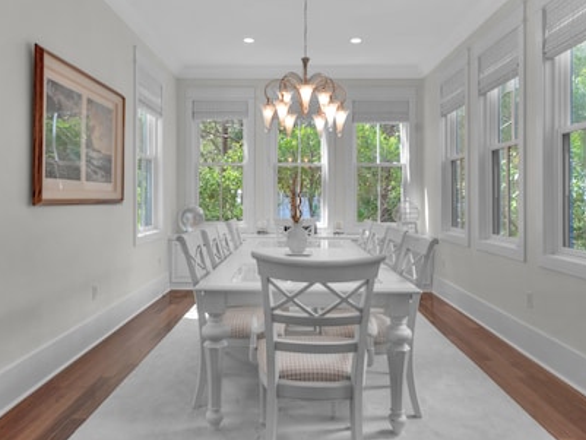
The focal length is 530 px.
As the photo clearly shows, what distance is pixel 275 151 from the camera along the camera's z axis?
6.88 m

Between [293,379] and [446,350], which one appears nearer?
[293,379]

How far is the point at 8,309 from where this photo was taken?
9.46 feet

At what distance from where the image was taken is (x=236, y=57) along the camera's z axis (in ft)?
20.7

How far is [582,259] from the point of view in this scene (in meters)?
3.37

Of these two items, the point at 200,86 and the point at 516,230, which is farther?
the point at 200,86

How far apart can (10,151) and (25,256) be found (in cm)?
61

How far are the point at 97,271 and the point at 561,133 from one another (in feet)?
11.5

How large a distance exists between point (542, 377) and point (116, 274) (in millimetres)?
3355

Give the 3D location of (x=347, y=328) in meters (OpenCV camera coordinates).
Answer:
(0.28, 0.57, 2.84)

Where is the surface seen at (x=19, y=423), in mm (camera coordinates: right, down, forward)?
(-1341, 992, 2657)

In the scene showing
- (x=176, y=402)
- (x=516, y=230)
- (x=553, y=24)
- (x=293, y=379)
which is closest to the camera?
(x=293, y=379)

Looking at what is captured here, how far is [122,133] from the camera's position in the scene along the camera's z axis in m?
4.57

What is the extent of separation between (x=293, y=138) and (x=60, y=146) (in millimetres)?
3874

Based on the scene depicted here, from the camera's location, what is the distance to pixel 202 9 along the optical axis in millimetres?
4686

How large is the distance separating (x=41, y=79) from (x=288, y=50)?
11.2 feet

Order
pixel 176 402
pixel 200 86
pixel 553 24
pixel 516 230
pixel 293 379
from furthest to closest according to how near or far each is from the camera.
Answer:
pixel 200 86
pixel 516 230
pixel 553 24
pixel 176 402
pixel 293 379

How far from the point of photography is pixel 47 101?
323 cm

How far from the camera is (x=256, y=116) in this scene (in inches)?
268

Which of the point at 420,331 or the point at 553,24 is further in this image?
the point at 420,331

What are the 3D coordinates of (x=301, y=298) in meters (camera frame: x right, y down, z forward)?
(0.04, 0.36, 2.50)

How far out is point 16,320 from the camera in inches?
117

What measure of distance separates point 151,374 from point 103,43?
260 cm
